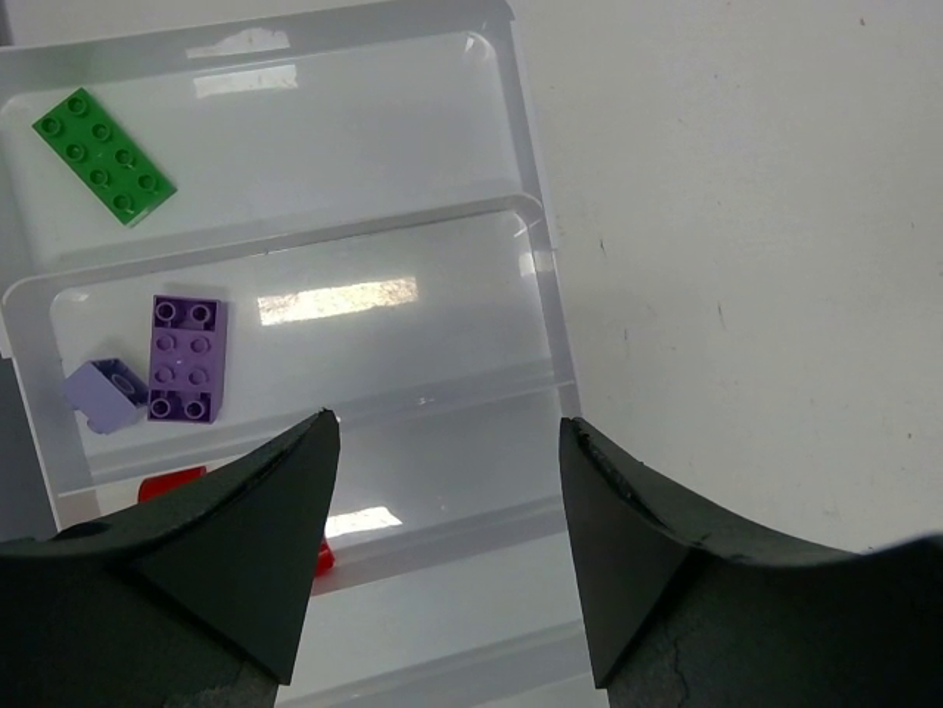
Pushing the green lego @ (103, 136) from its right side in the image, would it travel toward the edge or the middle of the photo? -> The edge.
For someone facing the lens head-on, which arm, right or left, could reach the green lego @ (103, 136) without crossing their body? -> Right.
